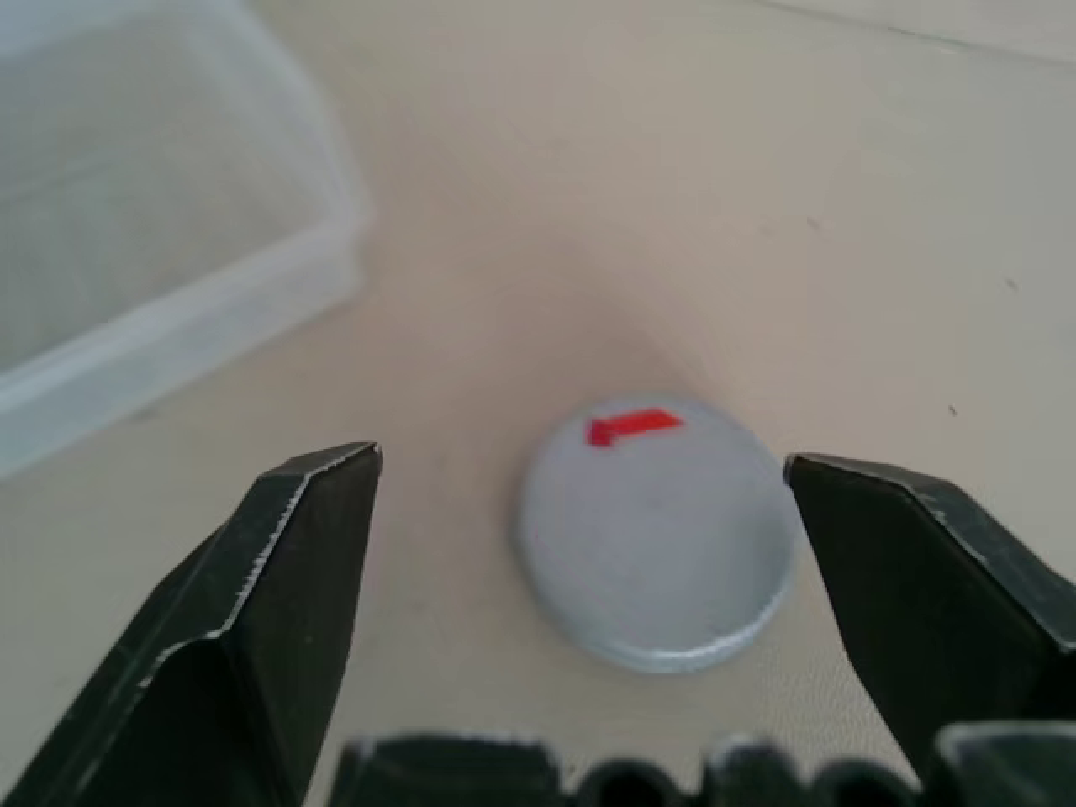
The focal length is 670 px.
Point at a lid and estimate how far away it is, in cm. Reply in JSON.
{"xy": [658, 530], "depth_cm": 12.4}
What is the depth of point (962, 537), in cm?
6.7
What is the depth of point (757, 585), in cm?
11.6
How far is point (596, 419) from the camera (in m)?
0.139
